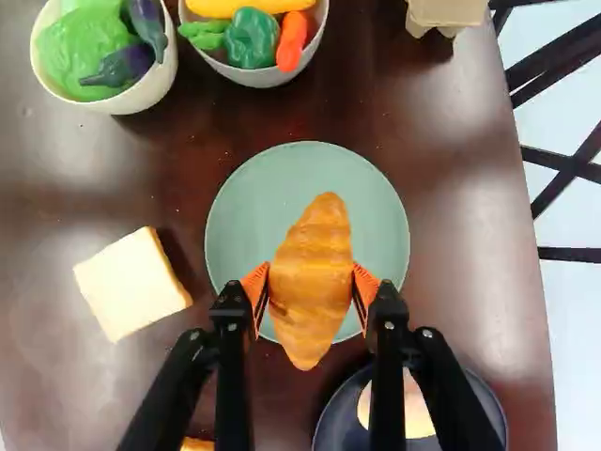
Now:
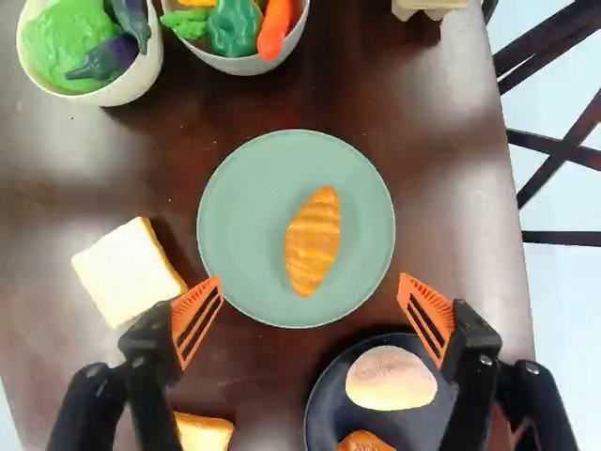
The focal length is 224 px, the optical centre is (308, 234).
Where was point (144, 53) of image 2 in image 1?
[160, 62]
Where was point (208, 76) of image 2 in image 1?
[221, 87]
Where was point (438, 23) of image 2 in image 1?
[451, 39]
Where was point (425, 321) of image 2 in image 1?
moved
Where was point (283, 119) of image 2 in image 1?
[295, 131]
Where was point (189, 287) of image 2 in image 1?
[194, 300]
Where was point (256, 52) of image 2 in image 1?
[274, 64]
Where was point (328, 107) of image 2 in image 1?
[341, 120]
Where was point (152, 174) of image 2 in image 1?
[161, 183]
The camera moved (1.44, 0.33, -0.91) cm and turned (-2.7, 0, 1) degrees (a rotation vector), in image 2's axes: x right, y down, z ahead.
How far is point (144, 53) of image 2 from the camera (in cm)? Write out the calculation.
In image 1: (160, 62)
Lens distortion: small
Corrected for the turn = (160, 62) rotated by (2.7, 0, -1) degrees = (151, 47)
Disparity in x = 151 - 144 = 7 px, too small to triangulate
Depth by eye ~ 22.2 cm
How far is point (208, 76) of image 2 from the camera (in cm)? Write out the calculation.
In image 1: (221, 87)
Lens distortion: small
Corrected for the turn = (221, 87) rotated by (2.7, 0, -1) degrees = (215, 73)
Disparity in x = 215 - 208 = 7 px, too small to triangulate
Depth by eye ~ 30.0 cm
